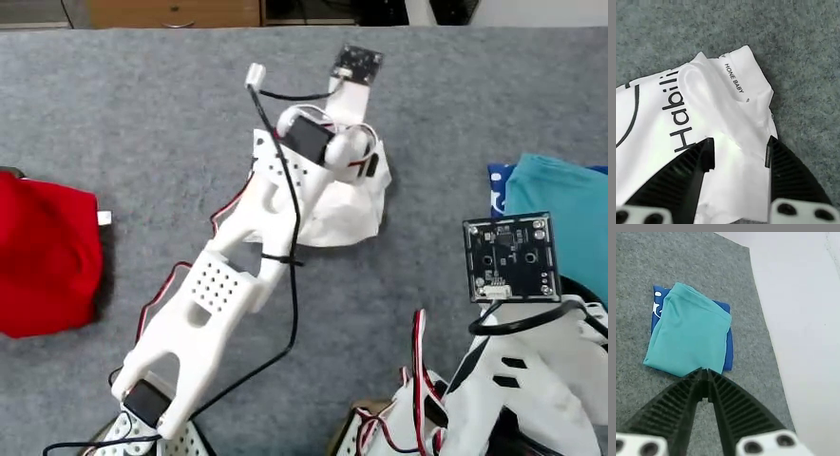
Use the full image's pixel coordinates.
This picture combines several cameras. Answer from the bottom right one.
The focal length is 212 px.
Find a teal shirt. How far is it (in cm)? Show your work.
Location: (689, 337)
Edges: (679, 376), (705, 297)
Apparent span = √((705 − 679)² + (376 − 297)²) = 83 px
True span ≈ 16.0 cm
Depth = focal length × true span / apparent span = 212 × 16.0 / 83 = 40.9 cm
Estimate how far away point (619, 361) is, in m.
0.33
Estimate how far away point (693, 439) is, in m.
0.36
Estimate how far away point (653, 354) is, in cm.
33.9
